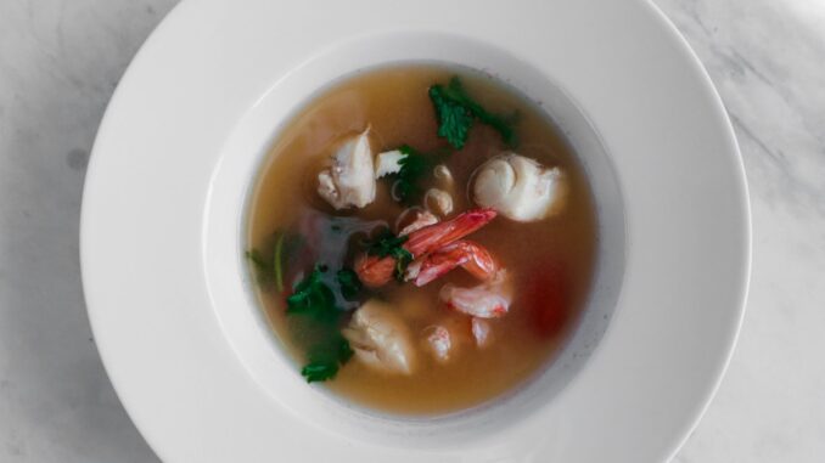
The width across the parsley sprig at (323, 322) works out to 2cm.
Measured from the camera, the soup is 47cm away.
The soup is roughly 13cm across.
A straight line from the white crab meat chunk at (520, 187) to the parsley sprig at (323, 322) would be 9cm long.
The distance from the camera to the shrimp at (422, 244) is 48cm.
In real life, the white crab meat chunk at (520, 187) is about 3cm long.
